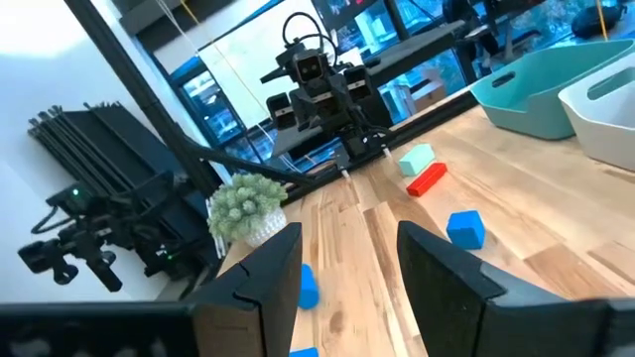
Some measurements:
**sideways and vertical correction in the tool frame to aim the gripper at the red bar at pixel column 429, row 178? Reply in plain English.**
The alignment correction needed for the red bar at pixel column 429, row 178 in the tool frame is 155 mm to the right and 122 mm down.

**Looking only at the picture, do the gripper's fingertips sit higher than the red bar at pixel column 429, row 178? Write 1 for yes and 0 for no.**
0.

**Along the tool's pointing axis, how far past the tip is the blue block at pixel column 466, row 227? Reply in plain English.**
Close to 206 mm.

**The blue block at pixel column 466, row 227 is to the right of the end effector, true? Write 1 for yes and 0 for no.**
1

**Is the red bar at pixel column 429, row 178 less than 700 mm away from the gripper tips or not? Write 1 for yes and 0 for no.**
1

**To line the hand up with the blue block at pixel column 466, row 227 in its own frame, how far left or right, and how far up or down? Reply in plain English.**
It's 140 mm to the right and 112 mm down.

